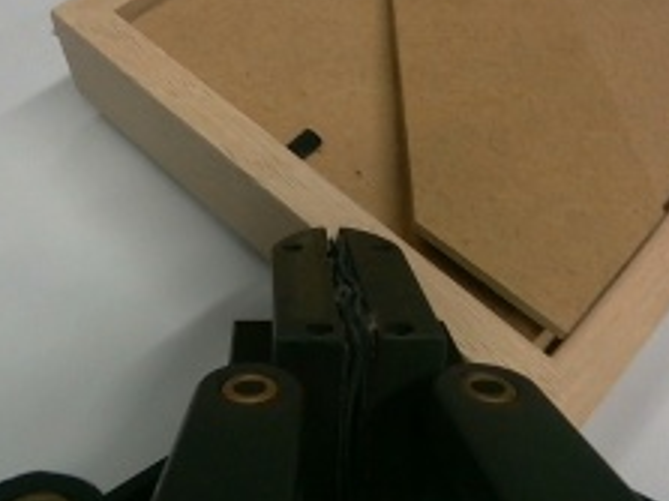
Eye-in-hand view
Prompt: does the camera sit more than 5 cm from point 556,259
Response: yes

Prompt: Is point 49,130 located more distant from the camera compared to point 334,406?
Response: yes

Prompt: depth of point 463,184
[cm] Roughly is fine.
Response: about 12 cm

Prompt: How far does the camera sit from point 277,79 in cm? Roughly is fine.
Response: about 14 cm

